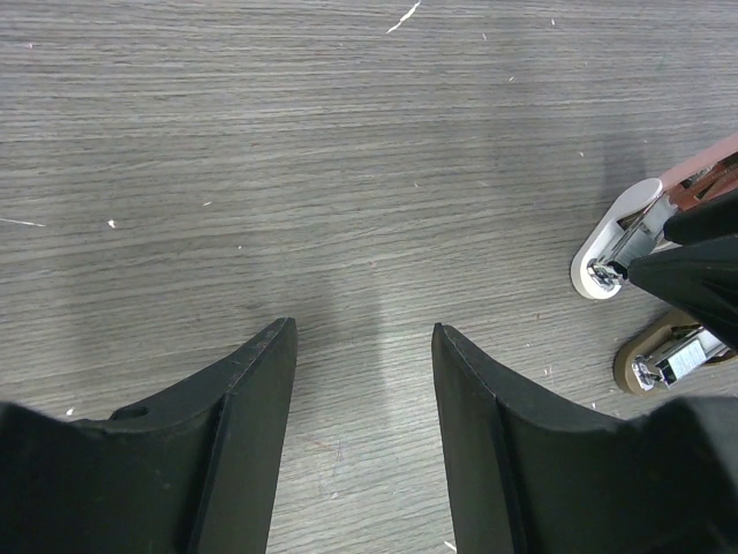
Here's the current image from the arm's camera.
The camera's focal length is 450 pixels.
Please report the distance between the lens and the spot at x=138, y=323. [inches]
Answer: about 6.9 inches
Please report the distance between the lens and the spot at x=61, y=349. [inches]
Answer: about 6.6 inches
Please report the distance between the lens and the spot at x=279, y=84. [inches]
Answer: about 7.7 inches
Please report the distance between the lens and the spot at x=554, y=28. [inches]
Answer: about 9.2 inches
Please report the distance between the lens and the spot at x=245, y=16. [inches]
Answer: about 7.6 inches
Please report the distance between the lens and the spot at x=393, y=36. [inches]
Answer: about 8.3 inches
